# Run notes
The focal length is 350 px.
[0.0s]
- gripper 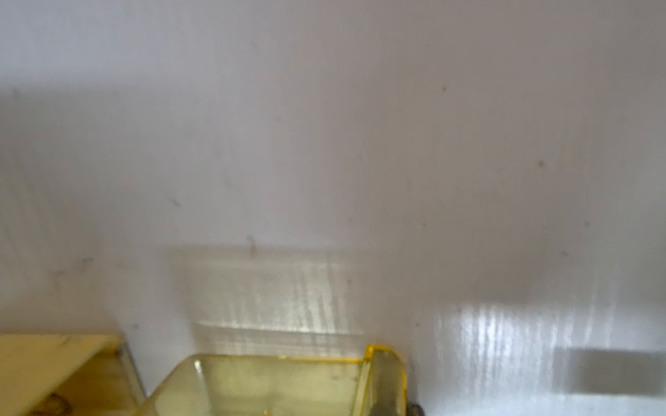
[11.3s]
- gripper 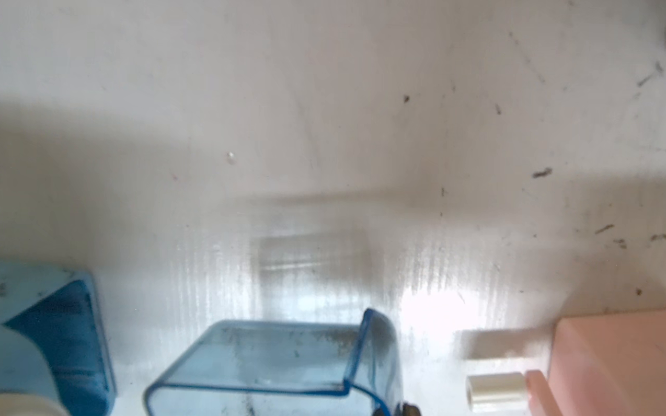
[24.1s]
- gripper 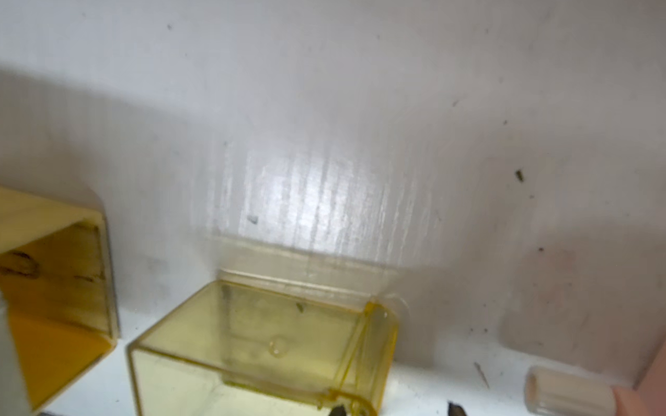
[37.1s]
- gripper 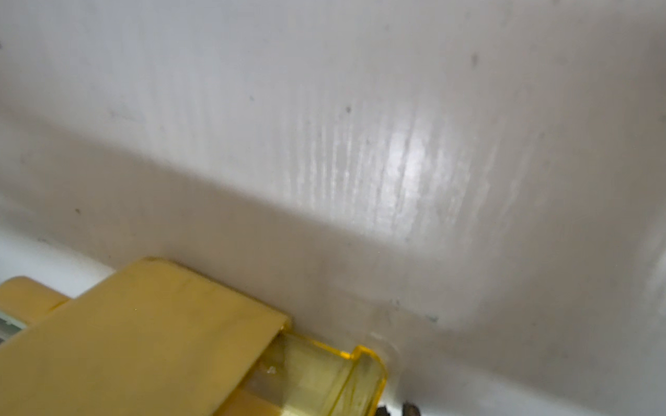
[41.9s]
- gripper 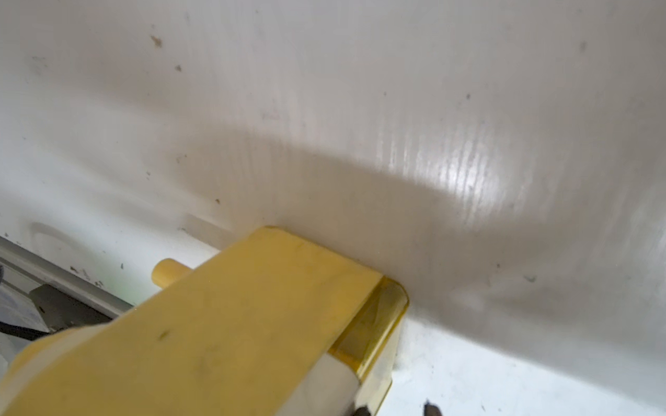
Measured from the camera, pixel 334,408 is 3.0 inches away.
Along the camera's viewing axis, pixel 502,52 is 2.8 inches out.
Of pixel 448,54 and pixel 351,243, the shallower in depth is pixel 448,54.
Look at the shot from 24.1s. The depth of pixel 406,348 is 4.1 inches.
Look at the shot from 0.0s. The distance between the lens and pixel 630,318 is 2.9 inches.
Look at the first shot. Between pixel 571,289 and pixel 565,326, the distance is 0.4 inches.
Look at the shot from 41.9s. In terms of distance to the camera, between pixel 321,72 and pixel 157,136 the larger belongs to pixel 157,136.
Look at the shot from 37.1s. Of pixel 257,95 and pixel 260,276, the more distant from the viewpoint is pixel 260,276.
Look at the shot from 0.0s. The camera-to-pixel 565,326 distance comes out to 3.0 inches.
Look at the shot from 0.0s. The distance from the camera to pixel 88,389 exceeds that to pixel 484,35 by 1.7 inches.
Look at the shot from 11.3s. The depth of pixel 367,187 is 4.4 inches.
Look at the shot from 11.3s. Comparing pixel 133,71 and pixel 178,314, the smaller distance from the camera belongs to pixel 133,71.
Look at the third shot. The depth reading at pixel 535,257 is 3.4 inches.
